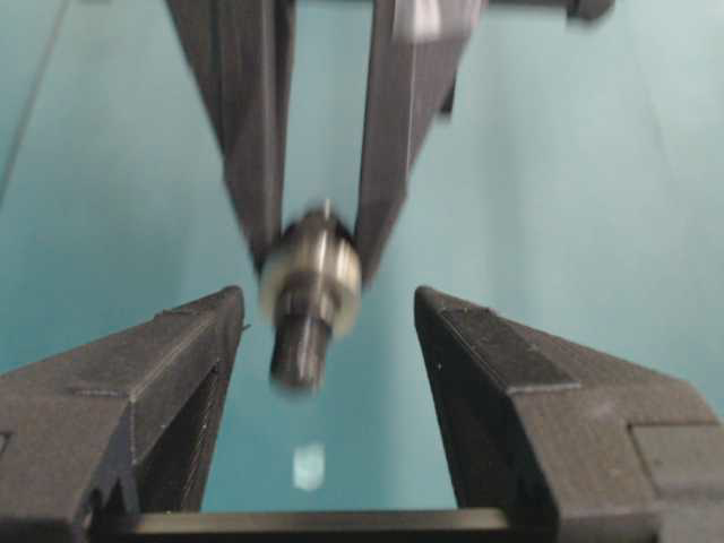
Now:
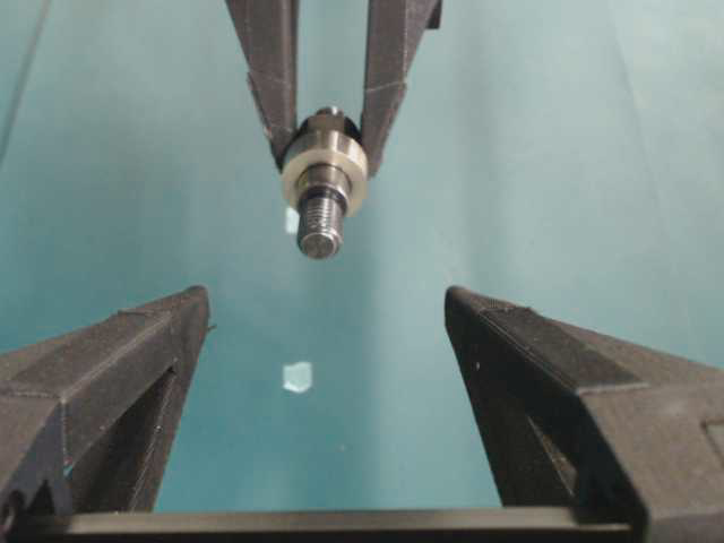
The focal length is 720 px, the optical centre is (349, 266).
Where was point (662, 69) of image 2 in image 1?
[689, 117]
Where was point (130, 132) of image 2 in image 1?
[115, 180]
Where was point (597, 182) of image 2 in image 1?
[618, 243]
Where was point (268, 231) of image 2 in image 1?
hidden
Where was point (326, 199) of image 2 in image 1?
[311, 321]
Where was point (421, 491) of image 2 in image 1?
out of view
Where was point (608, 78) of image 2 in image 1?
[630, 126]
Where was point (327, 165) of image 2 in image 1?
[314, 278]
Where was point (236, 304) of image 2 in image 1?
hidden
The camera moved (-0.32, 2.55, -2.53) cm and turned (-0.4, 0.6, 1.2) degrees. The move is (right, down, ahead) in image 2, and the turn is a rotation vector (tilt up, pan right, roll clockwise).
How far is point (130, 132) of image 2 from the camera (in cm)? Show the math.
In image 1: (115, 180)
Lens distortion: small
Without the rotation = (115, 180) rotated by (0.4, -0.6, -1.2) degrees = (105, 180)
Disparity in y = 180 − 132 = 48 px
Pixels from centre = 180 − 266 = -86 px
Depth = (focal length × move down − pixels from centre × move ahead) / disparity = (720 × 2.55 − (-86) × (-2.53)) / 48 = (1836 − 217.58) / 48 = 1618.42 / 48 = 33.7 cm
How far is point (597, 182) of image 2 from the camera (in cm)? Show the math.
In image 1: (618, 243)
Lens distortion: small
Without the rotation = (618, 243) rotated by (0.4, -0.6, -1.2) degrees = (609, 233)
Disparity in y = 233 − 182 = 51 px
Pixels from centre = 233 − 266 = -33 px
Depth = (focal length × move down − pixels from centre × move ahead) / disparity = (720 × 2.55 − (-33) × (-2.53)) / 51 = (1836 − 83.49) / 51 = 1752.51 / 51 = 34.4 cm
